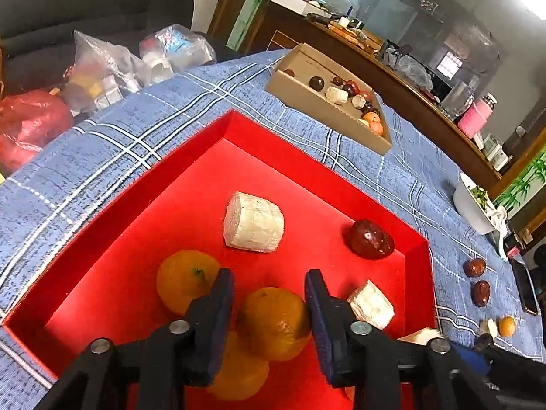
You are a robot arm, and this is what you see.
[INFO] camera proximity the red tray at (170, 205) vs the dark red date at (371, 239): the red tray
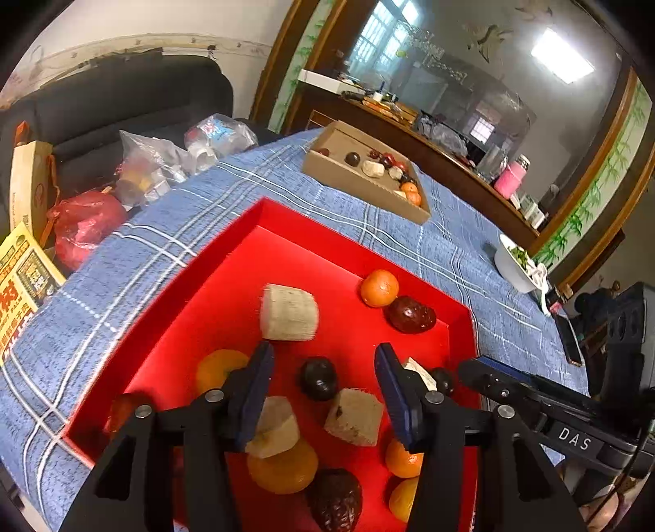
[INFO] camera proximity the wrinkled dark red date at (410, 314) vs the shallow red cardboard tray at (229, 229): the shallow red cardboard tray
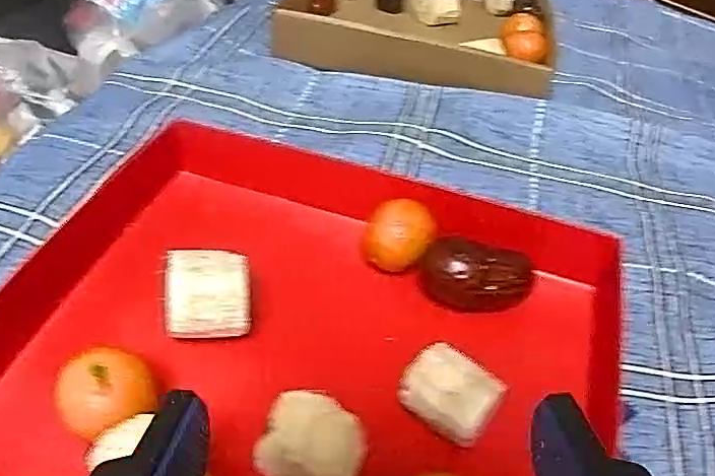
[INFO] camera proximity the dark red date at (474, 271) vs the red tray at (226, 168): the dark red date
